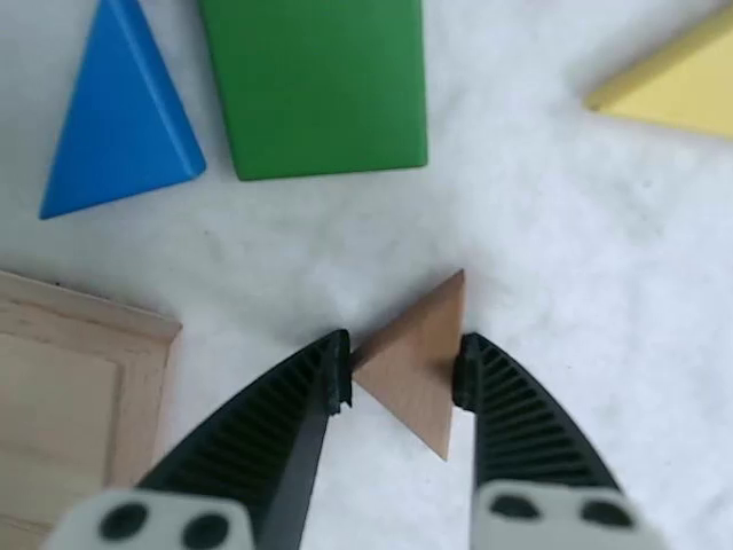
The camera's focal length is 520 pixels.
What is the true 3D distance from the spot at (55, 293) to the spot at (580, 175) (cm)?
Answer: 11.2
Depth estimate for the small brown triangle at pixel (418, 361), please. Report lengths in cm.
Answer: 11.6
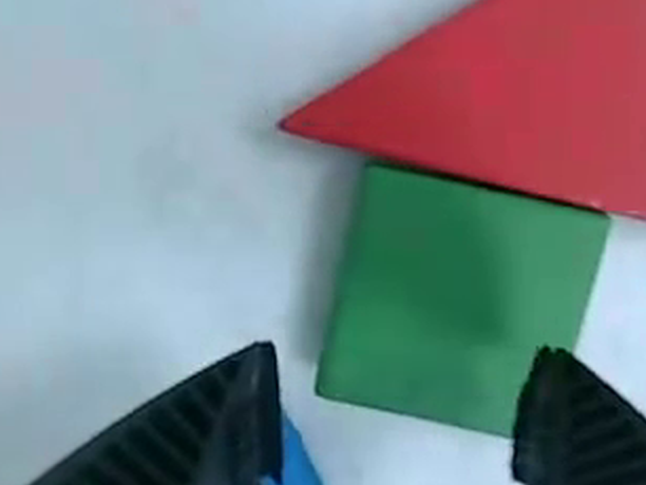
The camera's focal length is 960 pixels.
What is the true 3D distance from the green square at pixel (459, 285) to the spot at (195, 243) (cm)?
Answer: 4.3
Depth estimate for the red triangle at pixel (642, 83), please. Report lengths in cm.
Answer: 14.3
